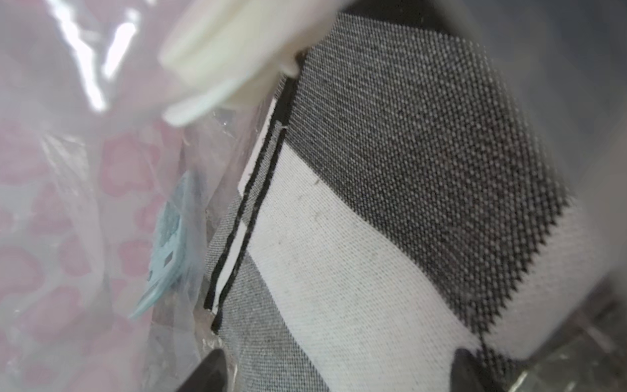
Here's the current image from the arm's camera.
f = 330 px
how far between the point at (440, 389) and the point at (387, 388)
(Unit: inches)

1.1

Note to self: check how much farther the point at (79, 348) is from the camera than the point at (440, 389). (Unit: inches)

14.8

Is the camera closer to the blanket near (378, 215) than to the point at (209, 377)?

no

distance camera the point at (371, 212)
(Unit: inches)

6.6

